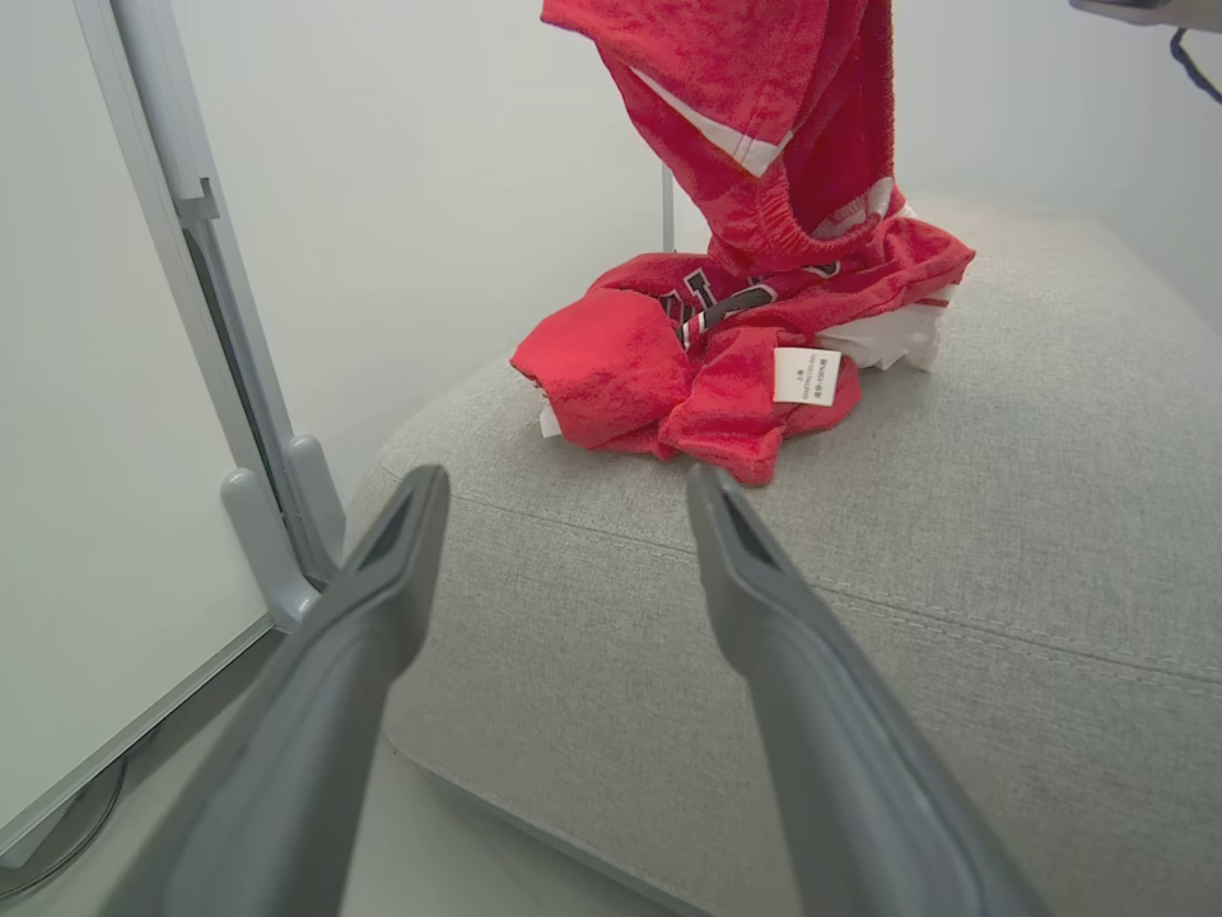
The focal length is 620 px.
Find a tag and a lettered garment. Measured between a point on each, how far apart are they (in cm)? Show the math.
Tag: pixel (805, 376), depth ≈ 28.0 cm
Lettered garment: pixel (703, 369), depth ≈ 32.2 cm
Gap in the image plane ≈ 3.9 cm
Depth gap = 32.2 - 28.0 = 4.2 cm
Straight-line distance = sqrt(gap in the image plane^2 + depth gap^2) = sqrt(3.9^2 + 4.2^2) = 5.7 cm
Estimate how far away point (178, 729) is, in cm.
62.2
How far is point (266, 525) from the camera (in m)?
0.635
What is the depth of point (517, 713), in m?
0.346
